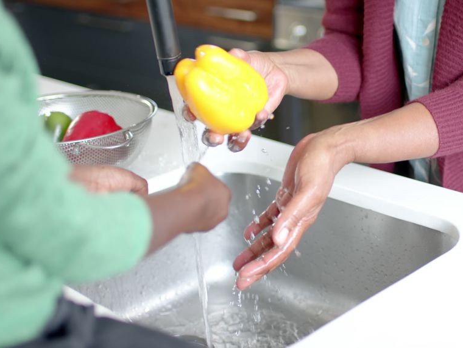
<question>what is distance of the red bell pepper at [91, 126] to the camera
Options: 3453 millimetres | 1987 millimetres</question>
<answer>1987 millimetres</answer>
